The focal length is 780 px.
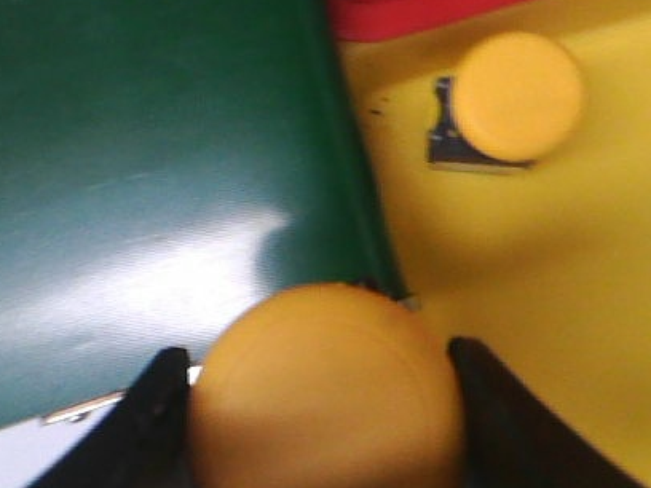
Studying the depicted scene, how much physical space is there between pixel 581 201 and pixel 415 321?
8.27 inches

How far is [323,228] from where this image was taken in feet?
0.751

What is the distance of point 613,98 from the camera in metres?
0.300

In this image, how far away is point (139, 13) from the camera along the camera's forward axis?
23.1 cm

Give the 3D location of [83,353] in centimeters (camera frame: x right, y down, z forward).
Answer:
(-6.9, 3.1, 22.8)

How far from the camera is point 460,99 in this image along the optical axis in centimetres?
22.3

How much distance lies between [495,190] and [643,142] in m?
0.060

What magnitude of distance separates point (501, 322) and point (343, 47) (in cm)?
11.7

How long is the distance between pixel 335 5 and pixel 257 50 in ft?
0.171

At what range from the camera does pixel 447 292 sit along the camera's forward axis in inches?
11.63

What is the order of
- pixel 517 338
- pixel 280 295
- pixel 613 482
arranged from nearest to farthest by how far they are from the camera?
1. pixel 613 482
2. pixel 280 295
3. pixel 517 338

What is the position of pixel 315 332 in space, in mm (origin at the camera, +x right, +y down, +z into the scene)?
(-1, 11, 102)

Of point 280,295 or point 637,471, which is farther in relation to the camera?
point 637,471

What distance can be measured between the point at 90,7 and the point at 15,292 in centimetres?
8.7

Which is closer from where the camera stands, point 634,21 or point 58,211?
point 58,211

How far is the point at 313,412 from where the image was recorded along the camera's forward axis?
0.099m

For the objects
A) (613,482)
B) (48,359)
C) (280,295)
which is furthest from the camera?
(48,359)

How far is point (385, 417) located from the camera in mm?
99

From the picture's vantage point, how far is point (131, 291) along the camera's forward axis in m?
0.229

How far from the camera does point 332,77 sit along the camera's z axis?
0.235 m

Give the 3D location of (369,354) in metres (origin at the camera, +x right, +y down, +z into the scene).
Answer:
(0.006, 0.014, 0.101)

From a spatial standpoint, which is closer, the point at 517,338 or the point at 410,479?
the point at 410,479

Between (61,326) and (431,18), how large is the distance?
6.19 inches
